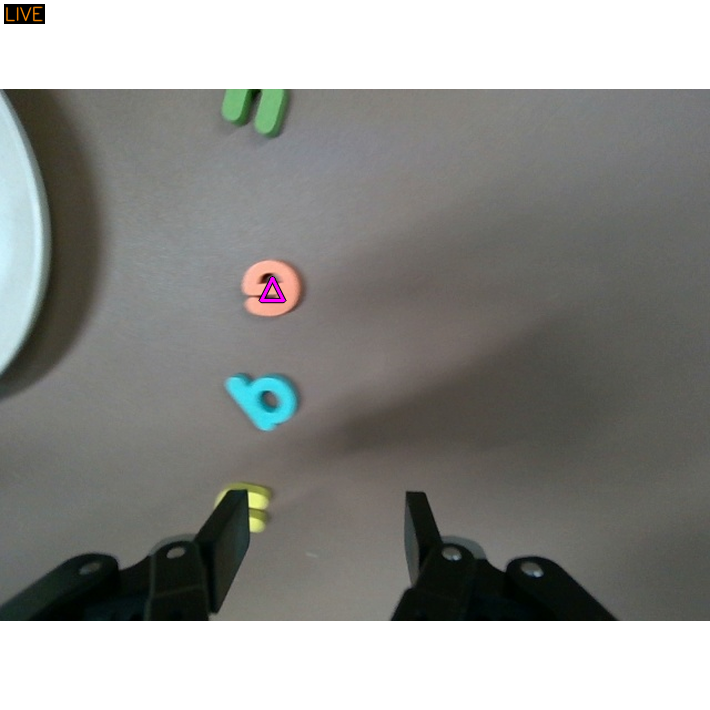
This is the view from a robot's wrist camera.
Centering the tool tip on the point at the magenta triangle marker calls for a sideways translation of 2.8 centimetres left.
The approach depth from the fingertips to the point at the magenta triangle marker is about 4.4 centimetres.
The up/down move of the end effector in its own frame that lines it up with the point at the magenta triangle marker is 8.6 centimetres up.
